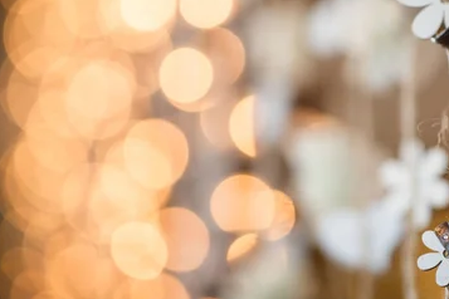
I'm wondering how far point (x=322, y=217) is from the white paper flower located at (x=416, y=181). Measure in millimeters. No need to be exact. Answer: 73
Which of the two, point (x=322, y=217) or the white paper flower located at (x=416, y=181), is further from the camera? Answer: point (x=322, y=217)
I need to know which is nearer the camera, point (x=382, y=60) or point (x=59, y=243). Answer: point (x=382, y=60)
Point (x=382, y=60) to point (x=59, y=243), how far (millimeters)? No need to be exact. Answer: 213
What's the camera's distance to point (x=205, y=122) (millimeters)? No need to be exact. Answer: 475
